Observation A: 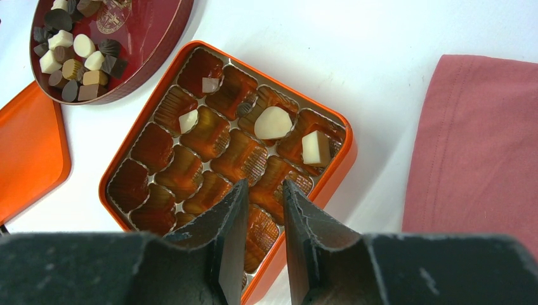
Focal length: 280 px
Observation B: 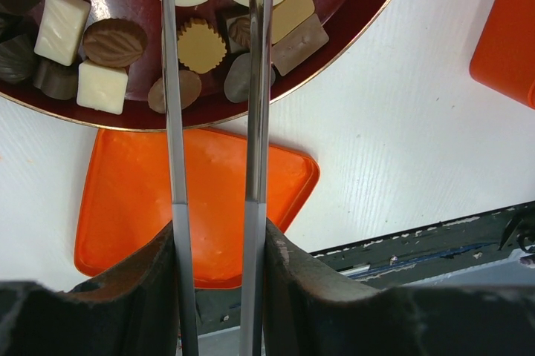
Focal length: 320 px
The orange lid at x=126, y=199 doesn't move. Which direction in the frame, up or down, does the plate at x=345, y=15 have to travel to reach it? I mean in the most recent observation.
down
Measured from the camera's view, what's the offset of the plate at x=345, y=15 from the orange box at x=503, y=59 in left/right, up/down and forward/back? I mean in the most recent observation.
12.0 cm left, 1.7 cm up, 2.6 cm back
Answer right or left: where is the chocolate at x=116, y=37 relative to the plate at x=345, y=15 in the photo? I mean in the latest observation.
left
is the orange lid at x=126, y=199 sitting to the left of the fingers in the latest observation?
yes
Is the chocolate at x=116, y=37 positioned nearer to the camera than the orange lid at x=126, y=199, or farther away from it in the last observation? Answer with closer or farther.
closer
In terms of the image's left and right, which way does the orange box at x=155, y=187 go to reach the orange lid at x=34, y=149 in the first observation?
left
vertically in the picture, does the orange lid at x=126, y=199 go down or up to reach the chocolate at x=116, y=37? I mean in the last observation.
up
